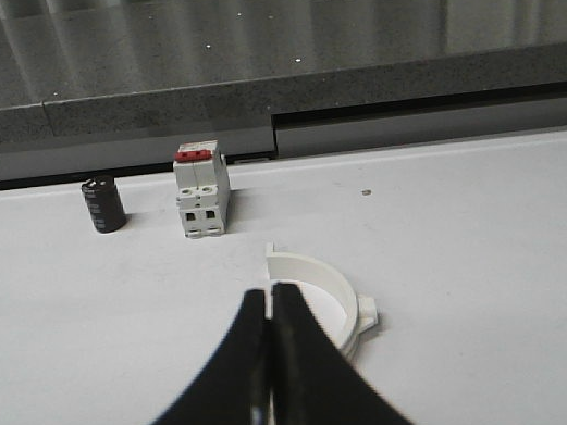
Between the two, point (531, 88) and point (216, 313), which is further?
point (531, 88)

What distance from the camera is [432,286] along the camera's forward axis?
0.384m

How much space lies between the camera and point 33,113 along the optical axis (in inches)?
21.28

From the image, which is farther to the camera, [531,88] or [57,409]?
[531,88]

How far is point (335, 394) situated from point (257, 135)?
20.06 inches

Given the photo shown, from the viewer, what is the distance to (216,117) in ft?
1.793

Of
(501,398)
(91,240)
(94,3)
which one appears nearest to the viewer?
(501,398)

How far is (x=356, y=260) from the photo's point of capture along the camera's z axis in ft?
1.373

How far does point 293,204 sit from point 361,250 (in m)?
0.096

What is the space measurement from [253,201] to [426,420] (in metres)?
0.270

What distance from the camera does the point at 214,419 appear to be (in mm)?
69

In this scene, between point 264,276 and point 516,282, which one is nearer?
point 516,282

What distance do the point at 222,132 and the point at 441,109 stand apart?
0.756 ft

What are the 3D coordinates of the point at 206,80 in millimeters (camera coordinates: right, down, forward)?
(-79, -135, 540)

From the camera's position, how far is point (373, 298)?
35.9 centimetres

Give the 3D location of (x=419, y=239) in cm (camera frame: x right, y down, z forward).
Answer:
(10.8, 2.1, 43.1)

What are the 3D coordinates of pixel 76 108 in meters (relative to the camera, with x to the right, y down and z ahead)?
(-0.210, -0.106, 0.536)

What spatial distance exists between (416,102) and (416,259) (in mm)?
220

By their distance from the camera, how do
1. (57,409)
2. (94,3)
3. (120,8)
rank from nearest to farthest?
(57,409)
(120,8)
(94,3)

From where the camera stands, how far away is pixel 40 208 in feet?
1.814

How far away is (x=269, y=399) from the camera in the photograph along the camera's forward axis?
0.090m

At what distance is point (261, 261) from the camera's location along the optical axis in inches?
16.98

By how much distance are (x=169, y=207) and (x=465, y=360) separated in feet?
1.009
